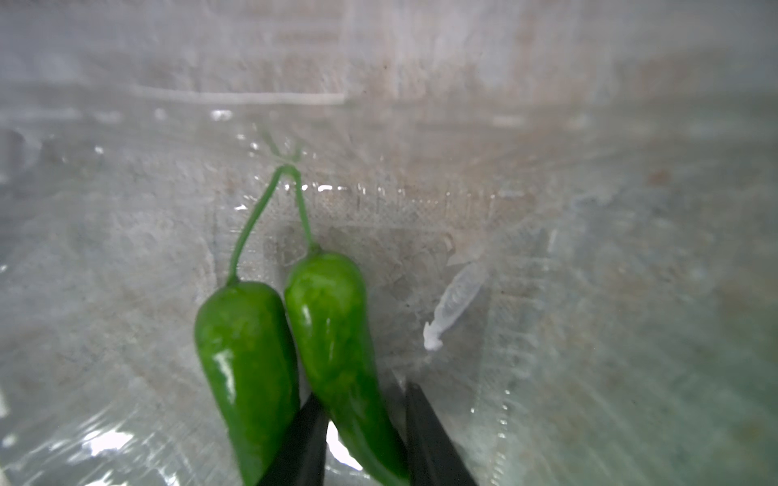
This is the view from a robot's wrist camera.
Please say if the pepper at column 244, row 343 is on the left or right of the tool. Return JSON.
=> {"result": "left"}
